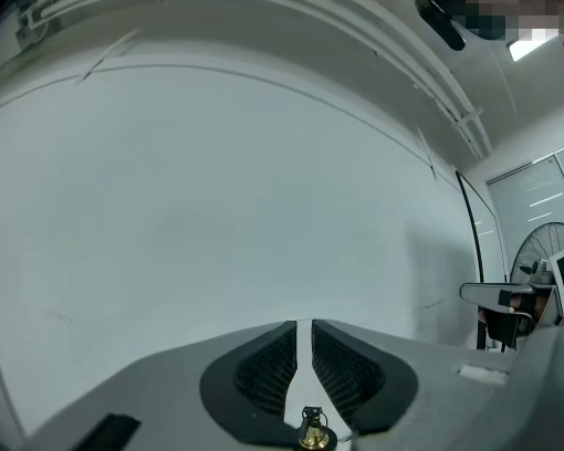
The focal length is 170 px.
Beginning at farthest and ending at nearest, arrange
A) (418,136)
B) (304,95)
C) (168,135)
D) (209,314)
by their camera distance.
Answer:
(418,136) > (304,95) > (168,135) > (209,314)

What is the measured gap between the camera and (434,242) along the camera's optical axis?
2.585 feet

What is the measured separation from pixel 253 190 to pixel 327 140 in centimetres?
45.6

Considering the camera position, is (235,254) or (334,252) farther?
(334,252)

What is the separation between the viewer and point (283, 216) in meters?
0.54

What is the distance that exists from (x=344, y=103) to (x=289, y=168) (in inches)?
29.53

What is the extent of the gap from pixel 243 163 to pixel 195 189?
18.2 cm

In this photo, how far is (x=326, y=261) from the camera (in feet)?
1.75

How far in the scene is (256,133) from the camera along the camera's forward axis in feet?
2.00

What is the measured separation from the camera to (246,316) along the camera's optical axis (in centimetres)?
41.5

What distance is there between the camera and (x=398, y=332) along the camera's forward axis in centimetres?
52.7

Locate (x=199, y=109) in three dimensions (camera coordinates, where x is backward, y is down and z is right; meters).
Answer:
(-0.569, -0.454, -0.336)

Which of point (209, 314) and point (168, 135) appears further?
point (168, 135)

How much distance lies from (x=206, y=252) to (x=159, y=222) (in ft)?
0.52

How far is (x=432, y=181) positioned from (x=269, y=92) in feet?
4.52

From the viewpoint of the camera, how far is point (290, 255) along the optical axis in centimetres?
50.4

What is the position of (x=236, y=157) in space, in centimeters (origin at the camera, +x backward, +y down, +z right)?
(-55.2, -23.2, -16.0)

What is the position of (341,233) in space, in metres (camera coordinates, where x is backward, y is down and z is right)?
(-0.583, 0.030, 0.216)

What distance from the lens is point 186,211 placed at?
17.89 inches

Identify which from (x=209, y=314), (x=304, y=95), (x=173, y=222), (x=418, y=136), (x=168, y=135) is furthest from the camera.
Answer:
(x=418, y=136)

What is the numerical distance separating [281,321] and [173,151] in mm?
628

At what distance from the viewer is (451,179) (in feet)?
4.26

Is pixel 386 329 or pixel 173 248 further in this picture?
pixel 386 329
